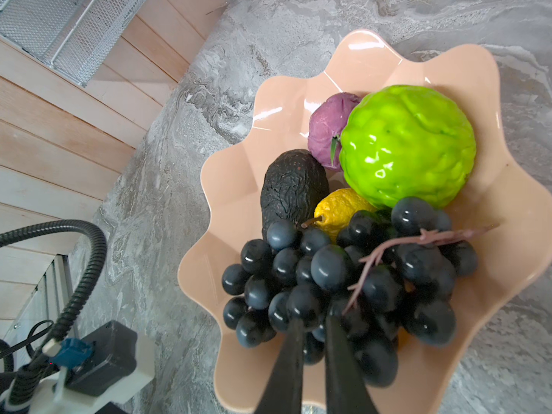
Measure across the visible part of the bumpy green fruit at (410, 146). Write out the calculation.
Physical size ≈ 7.1 cm
Edges: (342, 145), (475, 147)
Size in the image = √((475 − 342)² + (147 − 145)²) = 133 px
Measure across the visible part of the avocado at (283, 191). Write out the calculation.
Physical size ≈ 5.6 cm
Edges: (260, 201), (325, 175)
Size in the image = √((325 − 260)² + (201 − 175)²) = 70 px
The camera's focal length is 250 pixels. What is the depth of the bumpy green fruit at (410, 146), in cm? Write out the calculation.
Distance = focal length × physical size ÷ size in the image = 250 × 7.1 ÷ 133 = 13.3 cm
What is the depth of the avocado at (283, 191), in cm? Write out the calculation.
Distance = focal length × physical size ÷ size in the image = 250 × 5.6 ÷ 70 = 20.0 cm
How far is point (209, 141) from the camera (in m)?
0.403
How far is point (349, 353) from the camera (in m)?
0.073
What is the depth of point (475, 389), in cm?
14.1
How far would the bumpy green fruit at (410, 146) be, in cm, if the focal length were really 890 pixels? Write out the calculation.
Distance = focal length × physical size ÷ size in the image = 890 × 7.1 ÷ 133 = 47.5 cm
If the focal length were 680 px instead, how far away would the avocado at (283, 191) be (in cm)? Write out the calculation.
Distance = focal length × physical size ÷ size in the image = 680 × 5.6 ÷ 70 = 54.4 cm
